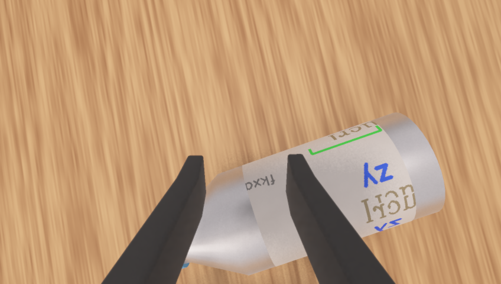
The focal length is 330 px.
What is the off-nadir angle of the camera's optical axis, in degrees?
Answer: 6
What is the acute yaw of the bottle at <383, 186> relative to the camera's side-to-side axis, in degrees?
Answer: 19
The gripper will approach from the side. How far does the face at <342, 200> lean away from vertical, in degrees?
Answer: 84
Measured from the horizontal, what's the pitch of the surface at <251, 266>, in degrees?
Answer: 48
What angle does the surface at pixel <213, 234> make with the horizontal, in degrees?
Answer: 29
